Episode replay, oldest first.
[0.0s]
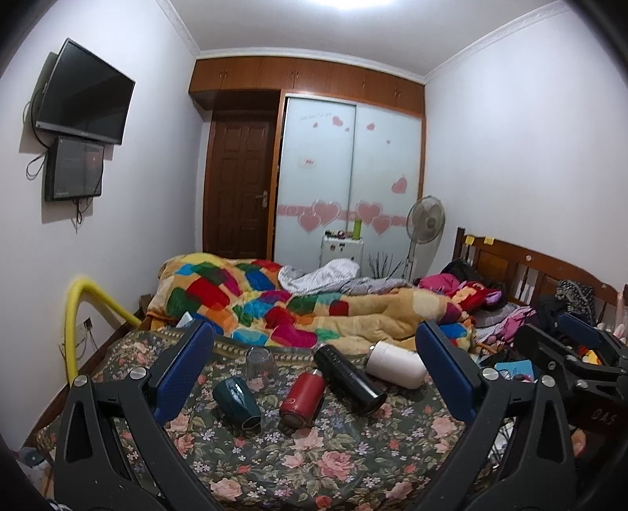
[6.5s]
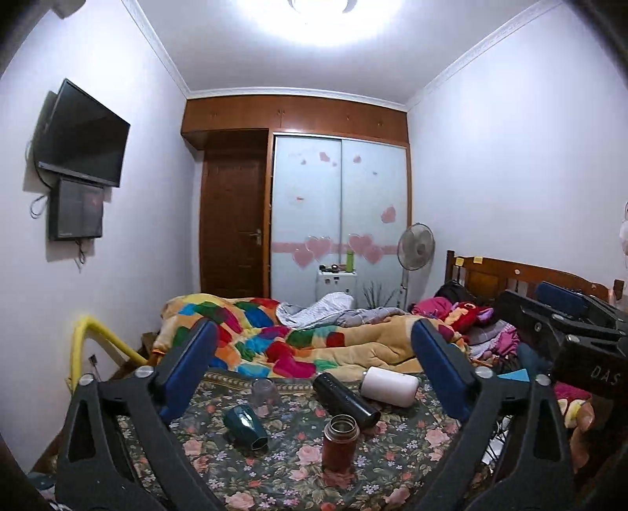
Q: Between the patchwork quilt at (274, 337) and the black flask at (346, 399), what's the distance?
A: 0.608 meters
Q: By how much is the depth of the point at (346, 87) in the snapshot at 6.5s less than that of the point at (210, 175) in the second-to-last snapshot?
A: 0.554 meters
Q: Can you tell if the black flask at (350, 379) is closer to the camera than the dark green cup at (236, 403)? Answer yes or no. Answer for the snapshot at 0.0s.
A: no
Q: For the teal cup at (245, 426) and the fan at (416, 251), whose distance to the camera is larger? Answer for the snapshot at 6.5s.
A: the fan
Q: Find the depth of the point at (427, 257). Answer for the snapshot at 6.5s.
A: 2.040 meters
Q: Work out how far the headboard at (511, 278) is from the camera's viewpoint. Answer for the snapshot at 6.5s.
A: 1.115 meters
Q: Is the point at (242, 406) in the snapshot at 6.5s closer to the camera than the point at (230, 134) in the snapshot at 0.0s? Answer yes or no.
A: yes
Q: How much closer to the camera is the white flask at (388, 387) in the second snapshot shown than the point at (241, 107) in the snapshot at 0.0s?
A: 1.967 meters
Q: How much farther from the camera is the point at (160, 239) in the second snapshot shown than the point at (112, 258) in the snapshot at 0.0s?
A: 0.791 meters
